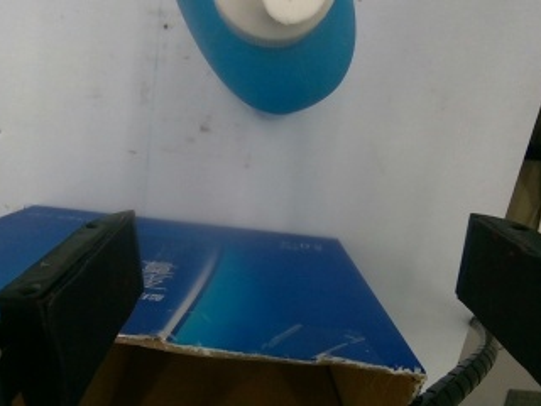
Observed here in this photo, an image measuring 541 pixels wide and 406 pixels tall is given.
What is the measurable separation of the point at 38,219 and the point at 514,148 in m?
0.382

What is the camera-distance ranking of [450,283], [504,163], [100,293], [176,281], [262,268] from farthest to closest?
[450,283] > [504,163] > [262,268] > [176,281] > [100,293]

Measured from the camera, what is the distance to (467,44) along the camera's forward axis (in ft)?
0.947

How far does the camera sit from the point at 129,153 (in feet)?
0.948

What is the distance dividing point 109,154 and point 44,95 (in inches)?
2.53

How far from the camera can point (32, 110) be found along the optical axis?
0.908 ft

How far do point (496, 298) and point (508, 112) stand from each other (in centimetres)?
27.8

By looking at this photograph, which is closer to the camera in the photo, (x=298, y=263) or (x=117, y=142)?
(x=298, y=263)

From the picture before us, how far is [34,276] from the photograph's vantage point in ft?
0.216

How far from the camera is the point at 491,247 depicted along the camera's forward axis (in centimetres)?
8.6

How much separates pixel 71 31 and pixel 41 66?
3.6cm

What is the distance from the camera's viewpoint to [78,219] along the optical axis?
272 mm

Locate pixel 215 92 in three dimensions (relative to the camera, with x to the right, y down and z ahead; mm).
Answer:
(-43, -86, 282)

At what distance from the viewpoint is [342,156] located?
0.986 ft

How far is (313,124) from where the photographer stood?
293 millimetres

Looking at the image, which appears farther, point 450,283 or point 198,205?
point 450,283

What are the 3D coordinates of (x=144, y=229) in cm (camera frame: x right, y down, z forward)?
(-9.5, 2.0, 27.3)

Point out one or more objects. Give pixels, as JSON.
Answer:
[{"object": "bottle", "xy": [276, 51]}]
